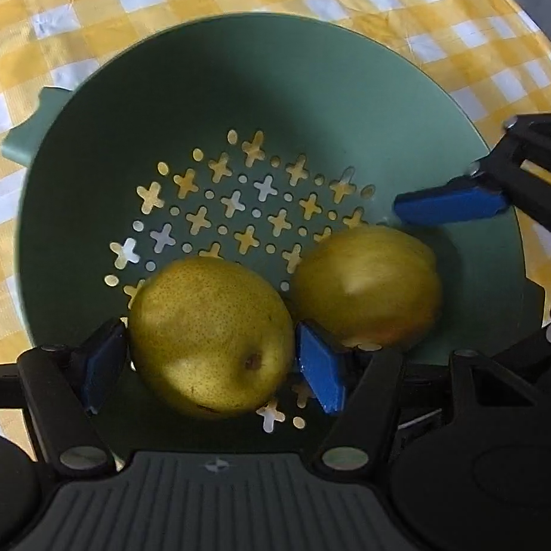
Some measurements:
### Please tell me the depth of the green fruit @ (x=212, y=331) as seen from the camera. (Unit: centimetres) Number only.
13.2

### Ignore everything else; how wide is the green fruit @ (x=212, y=331), in centimetres? Number only.
5.4

